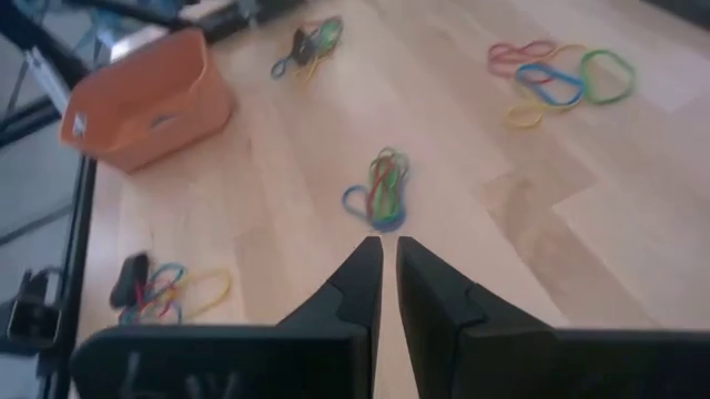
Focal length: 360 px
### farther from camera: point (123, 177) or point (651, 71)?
point (123, 177)

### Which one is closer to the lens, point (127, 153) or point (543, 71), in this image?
point (543, 71)

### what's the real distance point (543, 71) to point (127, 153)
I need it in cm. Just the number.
50.6

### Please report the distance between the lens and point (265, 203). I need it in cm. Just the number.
39.6

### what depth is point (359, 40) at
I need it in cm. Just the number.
51.1

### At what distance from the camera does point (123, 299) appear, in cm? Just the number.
35.7

